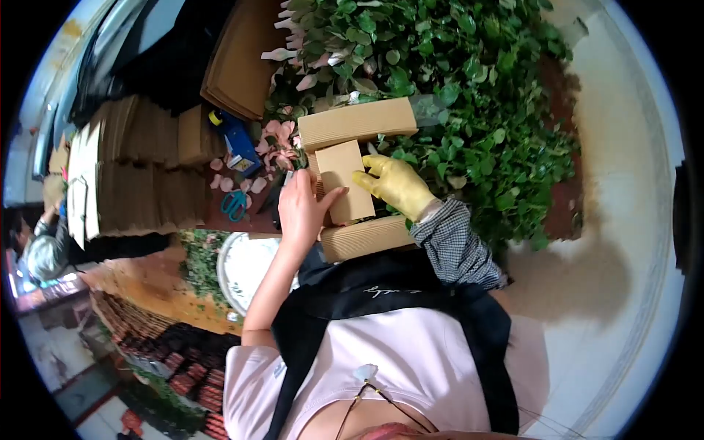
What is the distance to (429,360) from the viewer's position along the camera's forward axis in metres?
0.185

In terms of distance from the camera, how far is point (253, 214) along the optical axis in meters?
0.582

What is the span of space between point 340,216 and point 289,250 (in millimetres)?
111

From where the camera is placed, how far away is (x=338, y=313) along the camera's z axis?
26.9 cm

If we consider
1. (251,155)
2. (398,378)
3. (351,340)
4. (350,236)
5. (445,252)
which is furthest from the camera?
(251,155)

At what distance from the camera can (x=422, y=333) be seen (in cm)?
21.3

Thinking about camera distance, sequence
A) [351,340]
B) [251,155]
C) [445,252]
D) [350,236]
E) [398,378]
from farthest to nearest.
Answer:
[251,155], [350,236], [445,252], [351,340], [398,378]

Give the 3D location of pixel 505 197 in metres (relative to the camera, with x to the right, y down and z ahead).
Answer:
(0.379, -0.049, 0.444)

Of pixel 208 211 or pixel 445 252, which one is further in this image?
pixel 208 211

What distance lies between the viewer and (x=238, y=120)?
52.9 centimetres

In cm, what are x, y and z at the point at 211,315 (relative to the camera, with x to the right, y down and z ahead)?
(-112.2, 80.7, 148.4)

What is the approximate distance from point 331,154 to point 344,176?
0.153ft

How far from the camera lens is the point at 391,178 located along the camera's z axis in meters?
0.336

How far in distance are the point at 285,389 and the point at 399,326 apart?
0.475ft

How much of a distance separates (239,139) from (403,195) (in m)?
0.472

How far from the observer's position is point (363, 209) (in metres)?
0.400

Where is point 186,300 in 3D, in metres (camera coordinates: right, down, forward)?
(-1.395, 0.712, 1.488)

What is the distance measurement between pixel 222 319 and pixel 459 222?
184.5 cm

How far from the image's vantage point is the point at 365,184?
0.370 meters

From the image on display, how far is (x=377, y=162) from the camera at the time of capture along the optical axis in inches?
14.02

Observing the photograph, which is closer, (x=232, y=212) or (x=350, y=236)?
(x=350, y=236)

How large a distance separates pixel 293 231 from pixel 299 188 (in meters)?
0.070

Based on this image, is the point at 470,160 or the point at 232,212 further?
the point at 232,212
